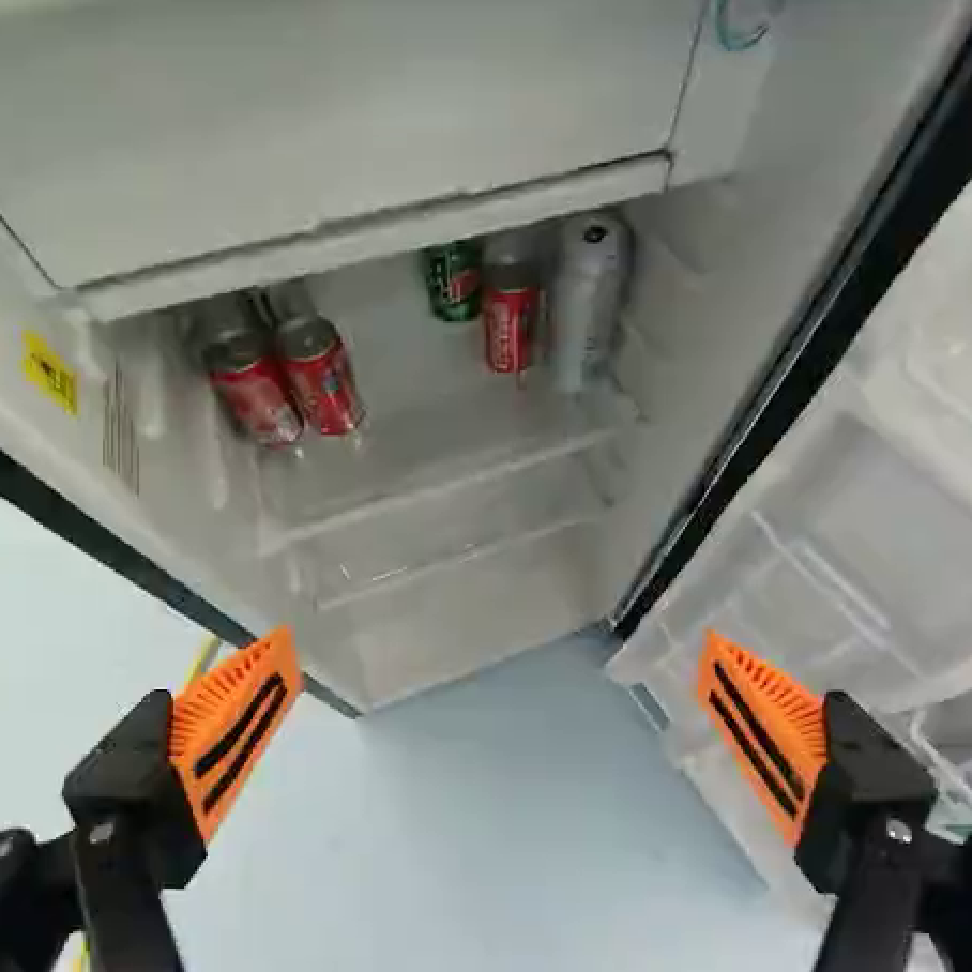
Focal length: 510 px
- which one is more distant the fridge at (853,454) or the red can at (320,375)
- When the fridge at (853,454) and the red can at (320,375) are compared by camera distance, the farther is the red can.
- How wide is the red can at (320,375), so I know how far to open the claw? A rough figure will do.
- To fit around the red can at (320,375), the fingers should spread 5 centimetres.
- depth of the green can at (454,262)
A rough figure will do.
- Looking through the camera, the green can at (454,262) is about 52 centimetres away.
